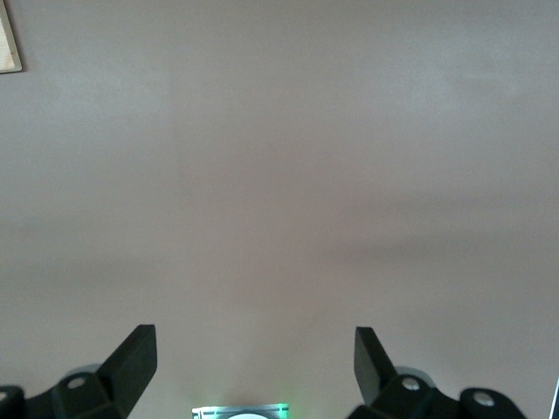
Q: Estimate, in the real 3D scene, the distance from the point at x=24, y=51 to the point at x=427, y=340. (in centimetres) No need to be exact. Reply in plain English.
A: As the crow flies, the point at x=24, y=51 to the point at x=427, y=340 is 87 centimetres.
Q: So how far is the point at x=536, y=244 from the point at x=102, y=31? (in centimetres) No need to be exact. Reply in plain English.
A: distance from the point at x=536, y=244 to the point at x=102, y=31 is roughly 83 centimetres
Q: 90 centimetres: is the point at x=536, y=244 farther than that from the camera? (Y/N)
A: N
